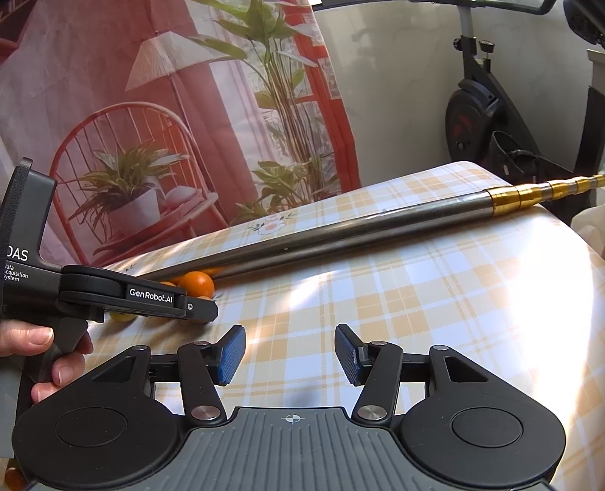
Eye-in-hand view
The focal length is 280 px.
What's the depth to the printed plant backdrop at (x=151, y=113)? Measure in cm. Just the number. 56.6
Pick the nearer of the spot at pixel (x=360, y=138) and the spot at pixel (x=257, y=70). spot at pixel (x=257, y=70)
Who's farther from the camera here, the spot at pixel (x=484, y=171) or the spot at pixel (x=279, y=27)? spot at pixel (x=279, y=27)
What's the camera's distance to the spot at pixel (x=133, y=446)? Measure in cm. Just the number. 4.1
Relative to the spot at pixel (x=385, y=339), how far back does the spot at pixel (x=367, y=141) sit? Measure in cm. Just the number. 100.0
Measure how far the spot at pixel (x=257, y=70) and the printed plant backdrop at (x=151, y=113) are from each other. Measure in cm. Just the number. 31.3
Let me check the distance from the spot at pixel (x=385, y=339) to the spot at pixel (x=360, y=138). Measure in cm. Just the number. 120.9
